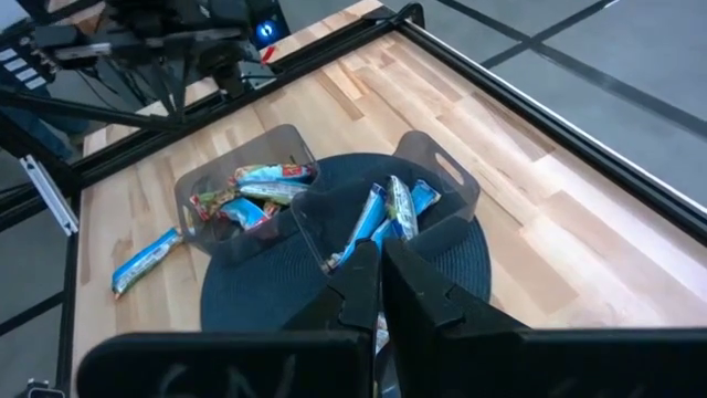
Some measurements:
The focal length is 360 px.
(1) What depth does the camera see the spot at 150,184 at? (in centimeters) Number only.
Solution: 66.1
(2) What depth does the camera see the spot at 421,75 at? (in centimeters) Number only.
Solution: 66.4
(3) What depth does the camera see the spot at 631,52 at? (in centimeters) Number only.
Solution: 176.2
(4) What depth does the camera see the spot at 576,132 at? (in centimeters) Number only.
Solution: 49.2
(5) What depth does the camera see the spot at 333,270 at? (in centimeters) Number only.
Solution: 44.3
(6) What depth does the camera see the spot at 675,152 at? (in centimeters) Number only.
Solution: 138.5
